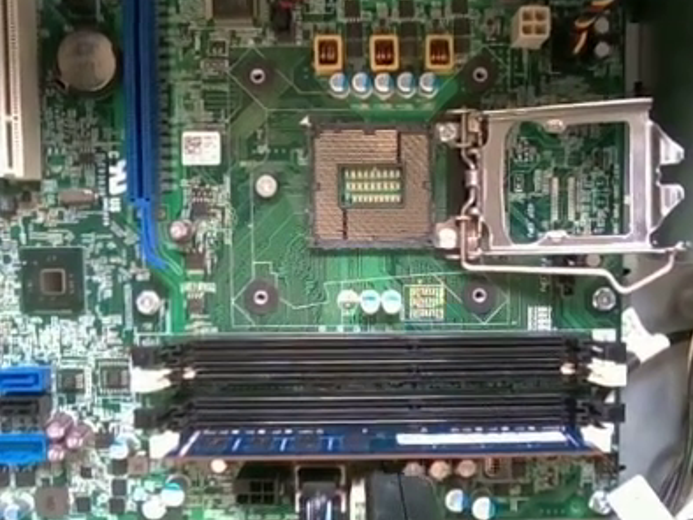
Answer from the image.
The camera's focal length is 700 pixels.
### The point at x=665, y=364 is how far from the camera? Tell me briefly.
About 24.9cm.

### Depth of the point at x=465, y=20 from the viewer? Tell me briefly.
About 23.6cm.

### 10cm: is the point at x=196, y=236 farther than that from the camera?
Yes

